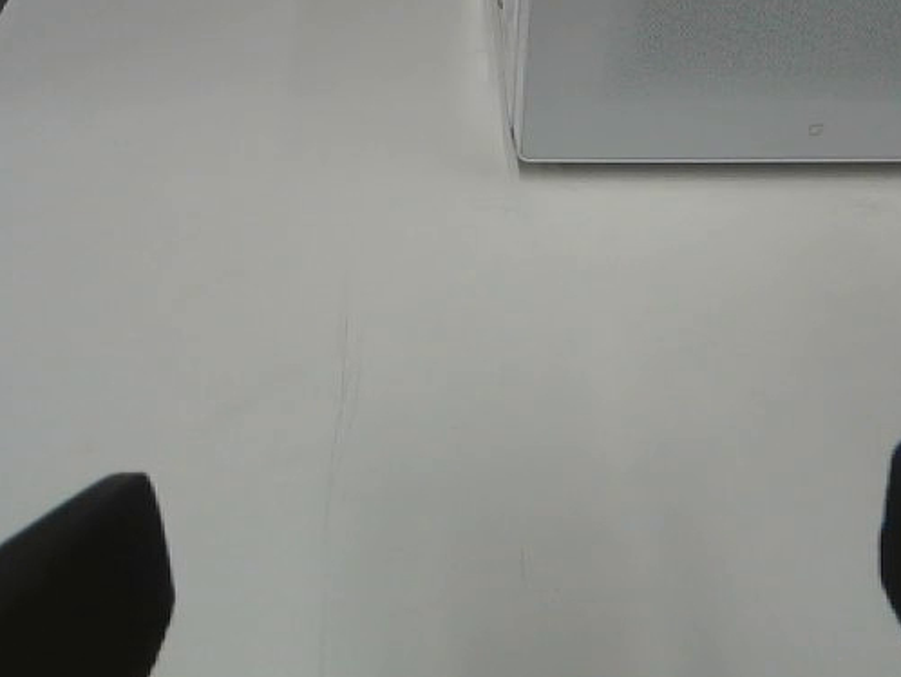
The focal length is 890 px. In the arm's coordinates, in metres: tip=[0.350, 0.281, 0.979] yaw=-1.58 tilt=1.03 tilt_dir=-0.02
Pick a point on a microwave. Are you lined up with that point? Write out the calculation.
Microwave: pixel (672, 33)
Where the gripper would land if it went straight down: below the image
Offset right in the image ≈ 0.082 m
Offset up in the image ≈ 0.350 m
Image right, in the arm's axes = (cos(yaw), sin(yaw)) = (cos(-1.58), sin(-1.58)) = (-0.009, -1.000)
Image up, in the arm's axes = (-sin(yaw), cos(yaw)) = (1.000, -0.009)
Move = offset right × image right + offset up × image up = 0.082 × (-0.009, -1.000) + 0.350 × (1.000, -0.009) = (0.349, -0.085) m
Target = tip + move = (0.350, 0.281) + (0.349, -0.085) = (0.699, 0.196) m
Distance to move = √(0.349² + (-0.085)²) = 0.359 m
Lined up (within 0.02 m)? 0.359 ≥ 0.02, so no
